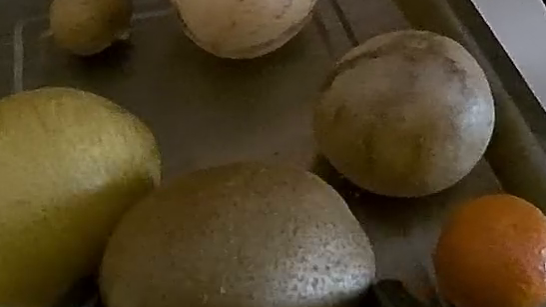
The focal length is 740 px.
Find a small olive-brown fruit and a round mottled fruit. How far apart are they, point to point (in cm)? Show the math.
Small olive-brown fruit: at (89, 15), depth ≈ 24.0 cm
Round mottled fruit: at (402, 113), depth ≈ 19.1 cm
Difference in the image plane ≈ 9.8 cm
Depth difference = 24.0 - 19.1 = 4.9 cm
Straight-line distance = sqrt(difference in the image plane^2 + depth difference^2) = sqrt(9.8^2 + 4.9^2) = 11.0 cm
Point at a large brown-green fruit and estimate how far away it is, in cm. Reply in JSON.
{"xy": [237, 290], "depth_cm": 12.8}
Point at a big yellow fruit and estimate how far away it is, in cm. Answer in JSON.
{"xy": [31, 189], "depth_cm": 15.0}
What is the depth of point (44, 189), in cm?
15.1
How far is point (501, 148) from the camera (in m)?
0.218
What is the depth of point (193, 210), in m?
0.137
